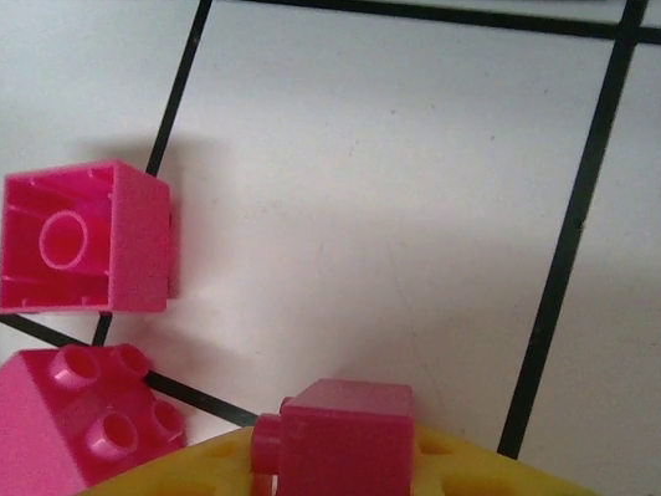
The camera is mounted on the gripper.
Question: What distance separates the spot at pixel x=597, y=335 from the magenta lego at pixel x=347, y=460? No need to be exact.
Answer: About 6 cm

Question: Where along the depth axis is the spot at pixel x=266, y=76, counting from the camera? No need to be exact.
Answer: About 12 cm

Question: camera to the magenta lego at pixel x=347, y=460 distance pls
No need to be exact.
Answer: About 7 cm

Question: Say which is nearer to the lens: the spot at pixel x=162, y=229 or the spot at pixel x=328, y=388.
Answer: The spot at pixel x=328, y=388

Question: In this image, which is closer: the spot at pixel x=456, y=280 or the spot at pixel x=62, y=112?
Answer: The spot at pixel x=456, y=280

